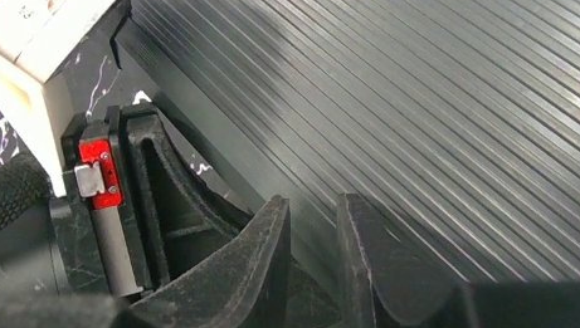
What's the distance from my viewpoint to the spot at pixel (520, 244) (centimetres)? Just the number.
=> 13.0
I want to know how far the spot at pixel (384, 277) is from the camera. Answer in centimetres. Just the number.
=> 9.0
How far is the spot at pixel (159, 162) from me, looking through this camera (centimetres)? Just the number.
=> 17.1
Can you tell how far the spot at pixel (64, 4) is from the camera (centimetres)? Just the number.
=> 14.7
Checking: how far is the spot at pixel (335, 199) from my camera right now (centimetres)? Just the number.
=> 15.8
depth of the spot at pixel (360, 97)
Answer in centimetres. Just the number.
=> 15.4
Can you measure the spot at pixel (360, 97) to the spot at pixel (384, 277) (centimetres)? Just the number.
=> 7.4
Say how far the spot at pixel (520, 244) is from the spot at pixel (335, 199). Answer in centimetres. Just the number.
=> 5.2
